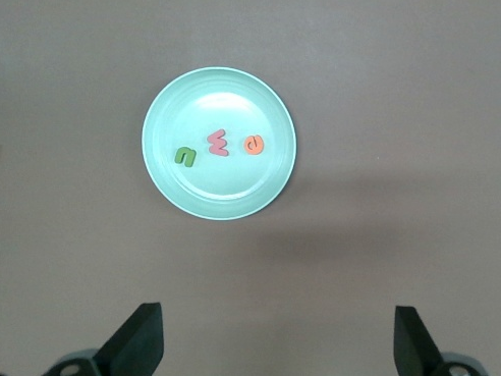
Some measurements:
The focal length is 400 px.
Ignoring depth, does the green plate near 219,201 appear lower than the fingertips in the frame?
No

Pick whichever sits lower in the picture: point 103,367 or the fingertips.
Point 103,367

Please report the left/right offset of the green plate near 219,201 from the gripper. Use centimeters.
Left by 10.6 centimeters

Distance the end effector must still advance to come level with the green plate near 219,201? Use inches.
14.6 inches

